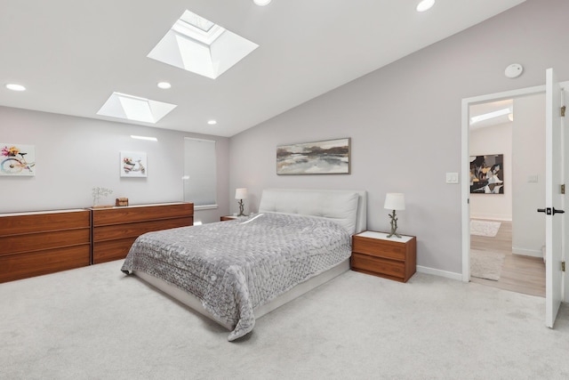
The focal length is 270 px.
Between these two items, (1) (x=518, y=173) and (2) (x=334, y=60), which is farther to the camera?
(1) (x=518, y=173)

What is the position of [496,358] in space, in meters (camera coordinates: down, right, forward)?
(1.09, 1.38, 1.77)

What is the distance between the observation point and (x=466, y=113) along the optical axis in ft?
9.98

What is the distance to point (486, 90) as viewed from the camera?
2930 mm

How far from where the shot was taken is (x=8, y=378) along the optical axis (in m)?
1.61

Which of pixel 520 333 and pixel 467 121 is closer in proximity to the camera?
pixel 520 333

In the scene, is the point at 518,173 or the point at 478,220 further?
the point at 478,220

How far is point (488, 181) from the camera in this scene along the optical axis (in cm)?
754

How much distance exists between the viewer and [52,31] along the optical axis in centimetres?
218

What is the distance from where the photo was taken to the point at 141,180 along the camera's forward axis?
4680mm

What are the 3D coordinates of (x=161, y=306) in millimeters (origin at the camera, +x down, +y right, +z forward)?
(1089, -1151, 2543)

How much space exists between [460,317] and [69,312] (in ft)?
11.1

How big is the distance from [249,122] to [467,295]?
13.7ft

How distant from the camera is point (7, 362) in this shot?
175 centimetres

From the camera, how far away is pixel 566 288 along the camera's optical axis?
258 centimetres

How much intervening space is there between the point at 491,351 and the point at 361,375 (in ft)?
3.15

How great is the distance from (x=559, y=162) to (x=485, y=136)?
619cm

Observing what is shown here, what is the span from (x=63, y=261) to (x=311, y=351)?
3553mm

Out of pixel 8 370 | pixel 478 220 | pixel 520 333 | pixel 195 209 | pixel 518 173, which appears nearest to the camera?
pixel 8 370

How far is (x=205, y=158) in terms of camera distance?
5.57 m

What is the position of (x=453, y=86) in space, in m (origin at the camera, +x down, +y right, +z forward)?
(-1.19, 1.95, 3.13)

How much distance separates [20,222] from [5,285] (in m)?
0.71

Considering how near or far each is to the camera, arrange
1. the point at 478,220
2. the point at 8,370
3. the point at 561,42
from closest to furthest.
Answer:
1. the point at 8,370
2. the point at 561,42
3. the point at 478,220
